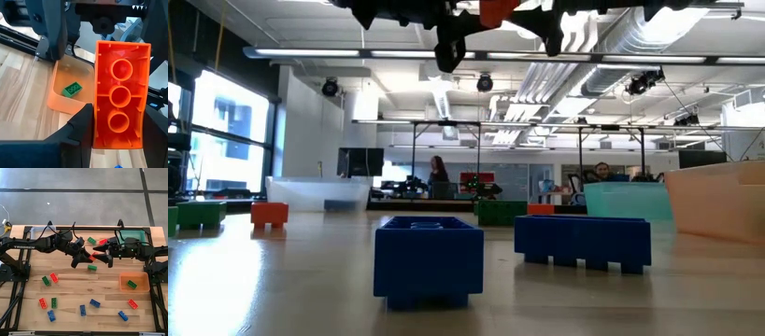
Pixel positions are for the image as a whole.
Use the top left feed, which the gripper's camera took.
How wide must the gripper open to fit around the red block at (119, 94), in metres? roughly 0.031m
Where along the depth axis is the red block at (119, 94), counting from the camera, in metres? I'd say 0.094m.
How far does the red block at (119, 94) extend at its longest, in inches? About 2.5in.
